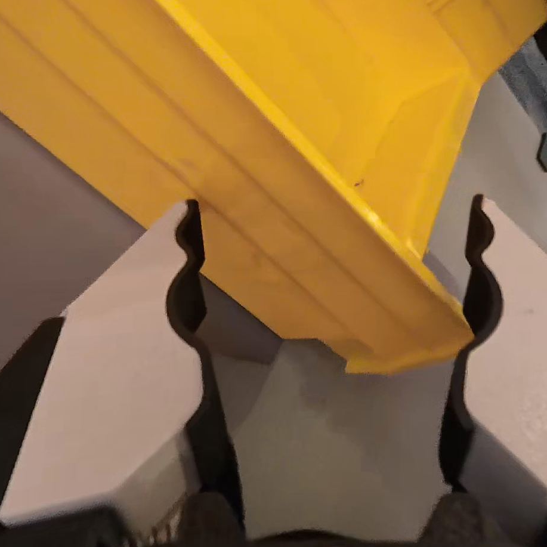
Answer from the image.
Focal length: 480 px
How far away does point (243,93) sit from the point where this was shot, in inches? 4.3 in
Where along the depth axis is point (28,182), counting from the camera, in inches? 6.6 in
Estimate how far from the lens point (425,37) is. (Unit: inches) 10.3 in
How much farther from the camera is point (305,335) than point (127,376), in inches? 4.4 in
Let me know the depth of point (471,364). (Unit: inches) 3.0 in
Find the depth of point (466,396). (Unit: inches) 2.8 in
